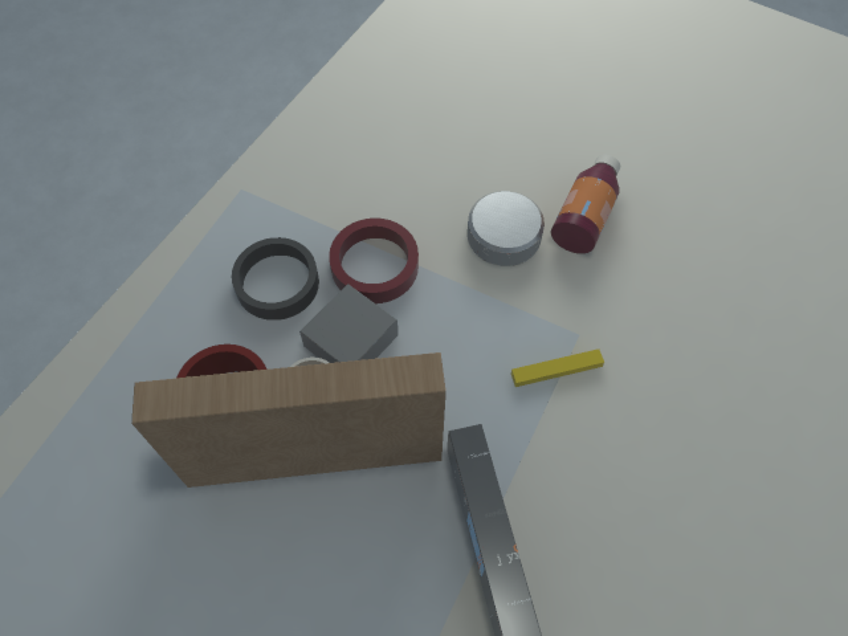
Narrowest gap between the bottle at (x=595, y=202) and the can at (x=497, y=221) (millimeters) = 8
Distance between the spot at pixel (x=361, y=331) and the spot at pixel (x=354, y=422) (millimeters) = 162
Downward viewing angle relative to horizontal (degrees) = 61
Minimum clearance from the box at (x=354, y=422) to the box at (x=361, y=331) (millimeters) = 57
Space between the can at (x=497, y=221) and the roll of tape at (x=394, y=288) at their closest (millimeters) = 61
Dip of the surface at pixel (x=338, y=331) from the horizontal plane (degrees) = 0
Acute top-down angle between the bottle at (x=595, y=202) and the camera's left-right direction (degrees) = 64
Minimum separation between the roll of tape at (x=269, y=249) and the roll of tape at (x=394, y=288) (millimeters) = 15
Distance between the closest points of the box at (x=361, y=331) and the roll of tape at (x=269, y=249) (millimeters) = 30
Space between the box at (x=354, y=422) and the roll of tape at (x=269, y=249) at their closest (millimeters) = 142
